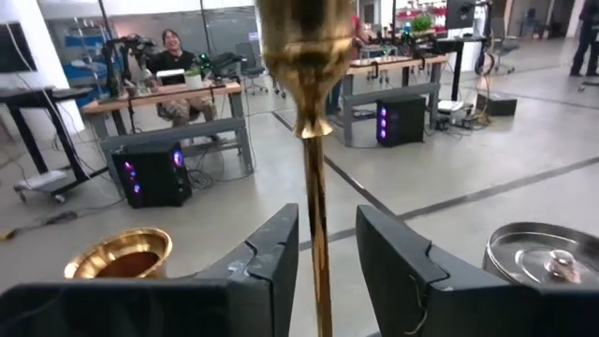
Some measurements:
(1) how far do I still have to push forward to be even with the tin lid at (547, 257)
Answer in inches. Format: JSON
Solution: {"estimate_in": 2.3}
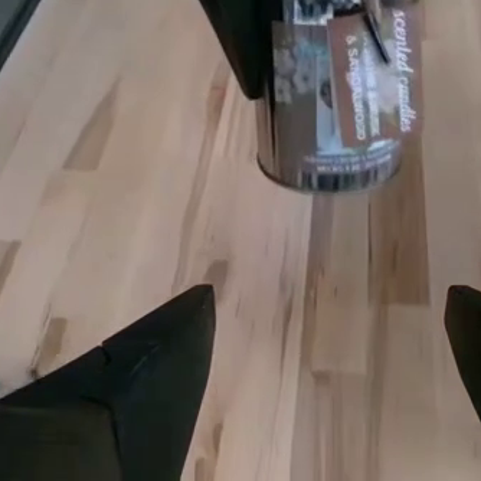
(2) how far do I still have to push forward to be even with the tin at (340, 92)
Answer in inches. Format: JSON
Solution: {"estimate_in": 3.7}
